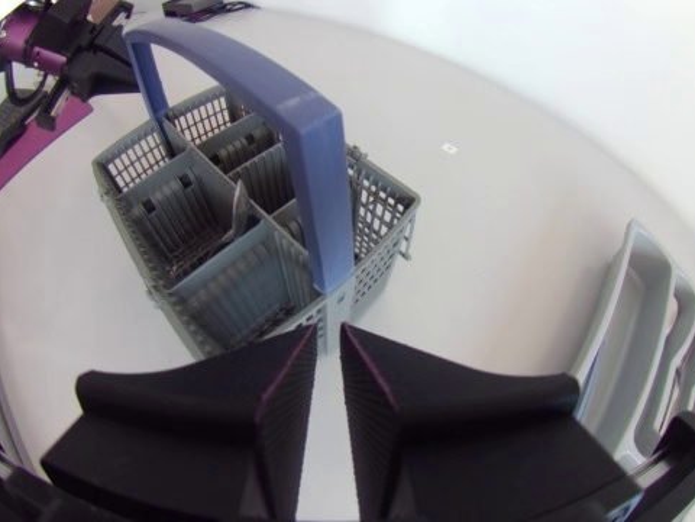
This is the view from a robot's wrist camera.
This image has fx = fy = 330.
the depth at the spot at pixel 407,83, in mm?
483 mm
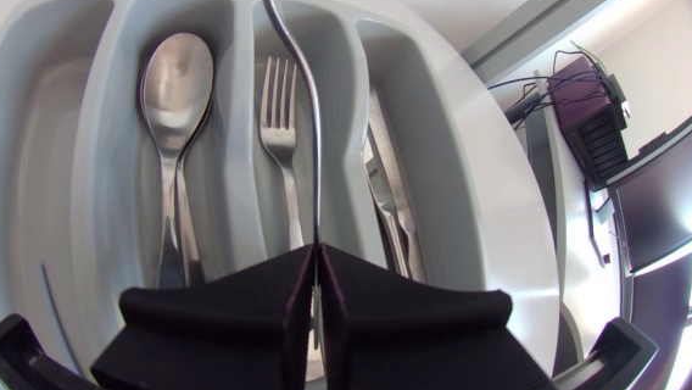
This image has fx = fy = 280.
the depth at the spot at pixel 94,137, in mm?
65 mm
